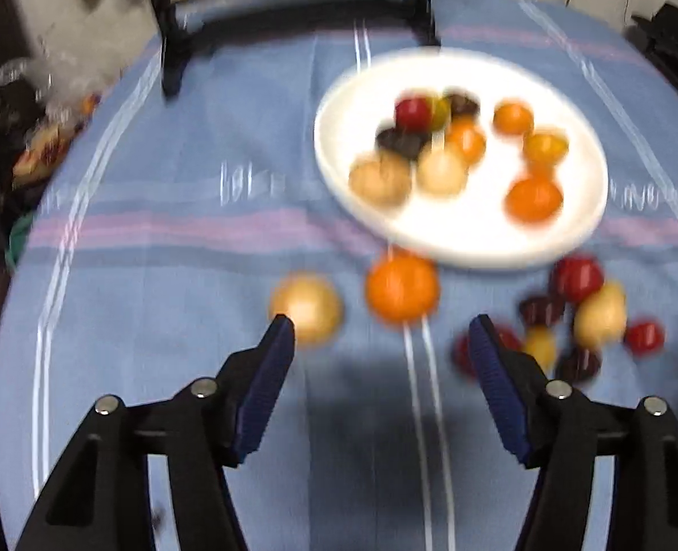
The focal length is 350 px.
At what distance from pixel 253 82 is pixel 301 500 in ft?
1.305

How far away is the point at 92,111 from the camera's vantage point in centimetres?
80.3

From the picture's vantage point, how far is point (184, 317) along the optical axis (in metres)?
0.232

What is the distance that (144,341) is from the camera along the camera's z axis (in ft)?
0.739

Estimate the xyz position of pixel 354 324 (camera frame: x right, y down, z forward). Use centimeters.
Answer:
(1.0, 3.2, 22.7)

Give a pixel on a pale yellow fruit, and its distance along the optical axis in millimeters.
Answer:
[306,304], 207 millimeters

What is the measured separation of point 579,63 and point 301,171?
1.351ft

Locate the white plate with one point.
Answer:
[575,243]

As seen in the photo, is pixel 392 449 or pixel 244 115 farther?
pixel 244 115

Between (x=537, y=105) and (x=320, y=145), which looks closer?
(x=320, y=145)

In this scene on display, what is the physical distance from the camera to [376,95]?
30.5 centimetres

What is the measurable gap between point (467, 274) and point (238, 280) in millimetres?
161

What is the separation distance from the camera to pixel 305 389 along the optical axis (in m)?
0.208

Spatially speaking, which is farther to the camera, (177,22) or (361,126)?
(177,22)

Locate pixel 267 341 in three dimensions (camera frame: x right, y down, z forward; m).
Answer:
(-0.022, 0.020, 0.103)

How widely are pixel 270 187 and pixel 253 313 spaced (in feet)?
0.334

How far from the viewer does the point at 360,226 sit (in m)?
0.259

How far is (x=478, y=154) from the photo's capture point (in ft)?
0.819

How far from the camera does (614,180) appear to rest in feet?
0.841
